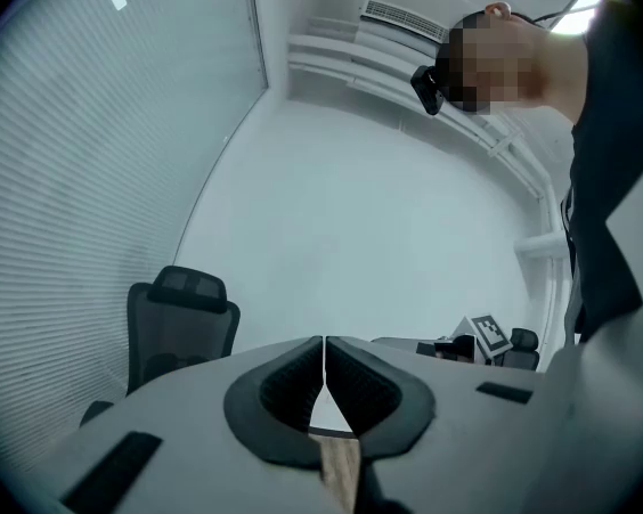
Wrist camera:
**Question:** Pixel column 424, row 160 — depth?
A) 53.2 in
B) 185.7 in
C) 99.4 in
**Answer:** A) 53.2 in

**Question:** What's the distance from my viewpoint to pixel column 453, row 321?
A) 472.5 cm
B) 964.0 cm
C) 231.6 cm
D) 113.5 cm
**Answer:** D) 113.5 cm

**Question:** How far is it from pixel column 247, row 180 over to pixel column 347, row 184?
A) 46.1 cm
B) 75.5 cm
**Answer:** B) 75.5 cm

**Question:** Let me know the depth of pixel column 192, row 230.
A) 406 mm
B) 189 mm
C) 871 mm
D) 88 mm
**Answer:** C) 871 mm

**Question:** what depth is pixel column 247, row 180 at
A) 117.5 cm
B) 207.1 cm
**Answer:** A) 117.5 cm

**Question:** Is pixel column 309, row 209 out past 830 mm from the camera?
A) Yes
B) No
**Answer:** A) Yes

